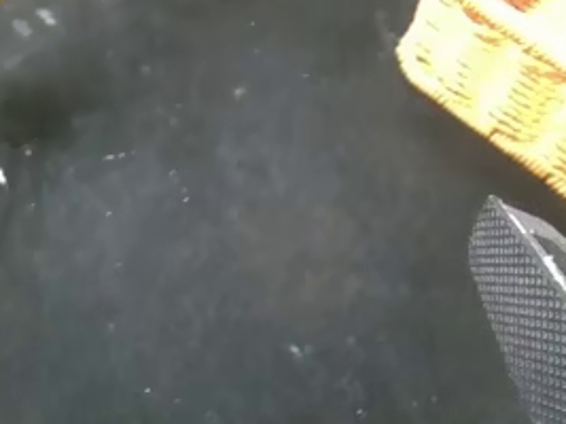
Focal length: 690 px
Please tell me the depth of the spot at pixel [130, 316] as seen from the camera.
It's roughly 11.8 in from the lens.

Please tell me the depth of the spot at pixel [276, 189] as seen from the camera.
It's roughly 13.2 in from the lens.

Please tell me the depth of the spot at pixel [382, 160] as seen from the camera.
It's roughly 13.6 in from the lens.

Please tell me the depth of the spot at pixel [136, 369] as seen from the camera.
It's roughly 11.4 in from the lens.

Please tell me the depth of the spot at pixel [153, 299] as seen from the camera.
It's roughly 12.0 in from the lens.

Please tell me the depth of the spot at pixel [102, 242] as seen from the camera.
It's roughly 12.5 in from the lens.

